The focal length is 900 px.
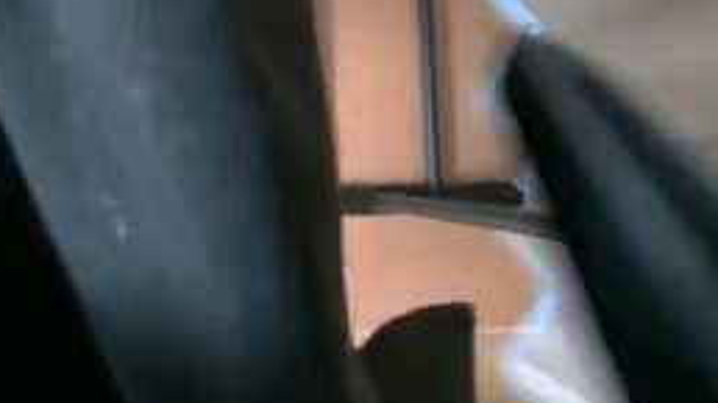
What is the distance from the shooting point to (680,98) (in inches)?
38.97

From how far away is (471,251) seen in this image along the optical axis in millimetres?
1325

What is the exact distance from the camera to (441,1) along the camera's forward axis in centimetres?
127.5

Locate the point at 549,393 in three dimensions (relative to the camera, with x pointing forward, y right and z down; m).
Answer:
(1.259, 0.231, 0.240)

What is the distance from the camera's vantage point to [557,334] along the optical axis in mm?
1287

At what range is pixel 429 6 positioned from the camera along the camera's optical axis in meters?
1.271

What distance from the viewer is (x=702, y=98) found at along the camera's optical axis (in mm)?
945

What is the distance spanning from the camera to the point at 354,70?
125.3cm

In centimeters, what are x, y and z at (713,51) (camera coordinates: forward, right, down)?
(90.7, 31.9, -14.3)

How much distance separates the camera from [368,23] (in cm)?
125.3

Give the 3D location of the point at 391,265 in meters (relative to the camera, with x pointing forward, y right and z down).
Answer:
(1.292, 0.036, 0.085)

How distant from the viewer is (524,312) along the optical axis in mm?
1352
